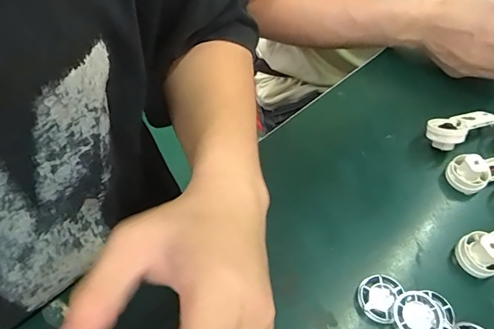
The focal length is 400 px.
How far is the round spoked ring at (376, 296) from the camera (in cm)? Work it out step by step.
Opposite edges: (387, 275), (371, 320)
Real size ≈ 3.8 cm
Apparent size = √((387 - 371)² + (320 - 275)²) = 48 px
Depth = focal length · real size / apparent size = 400 · 3.8 / 48 = 31.7 cm
